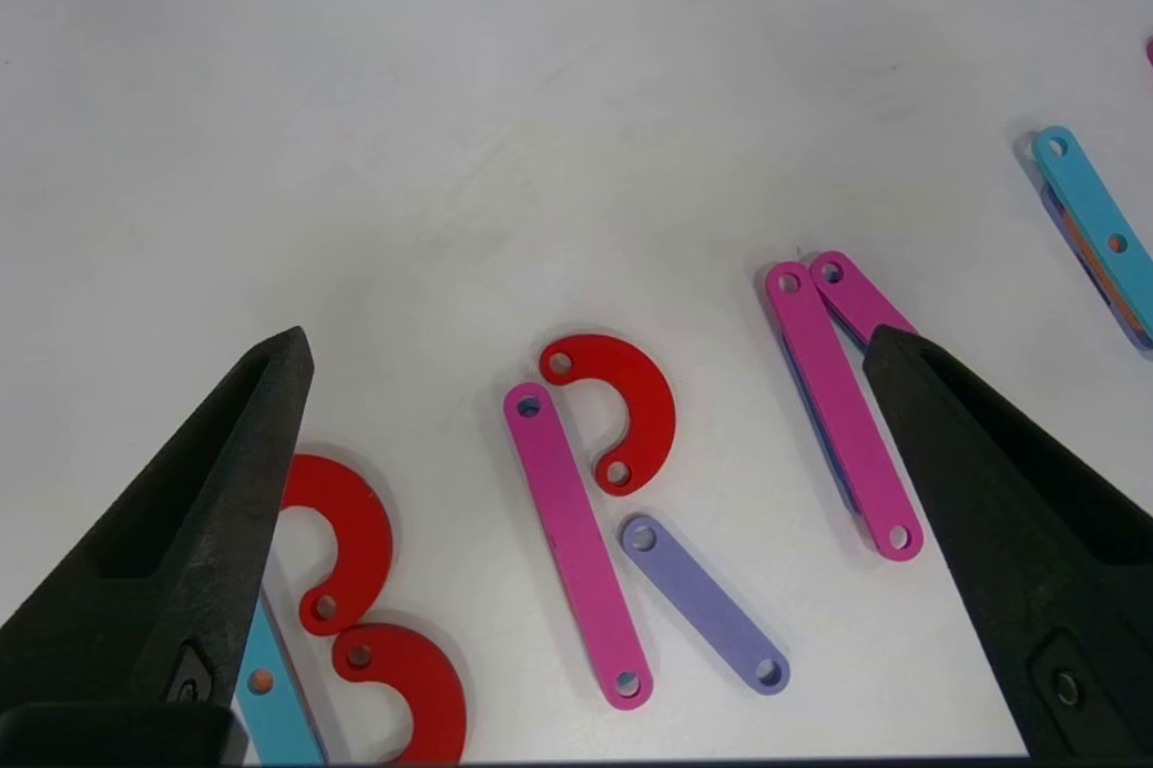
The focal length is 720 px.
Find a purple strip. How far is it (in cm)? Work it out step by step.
Location: (705, 606)
Endpoints: (625, 520), (783, 689)
Span in the image = √((783 - 625)² + (689 - 520)²) = 231 px
True span ≈ 9.0 cm
Depth = focal length × true span / span in the image = 720 × 9.0 / 231 = 28.1 cm
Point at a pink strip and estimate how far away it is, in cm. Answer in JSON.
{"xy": [573, 538], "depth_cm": 27.8}
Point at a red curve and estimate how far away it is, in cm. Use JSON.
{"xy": [652, 406], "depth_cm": 29.4}
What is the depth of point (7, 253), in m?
0.295
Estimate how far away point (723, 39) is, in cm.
33.2
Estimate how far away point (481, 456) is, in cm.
29.1
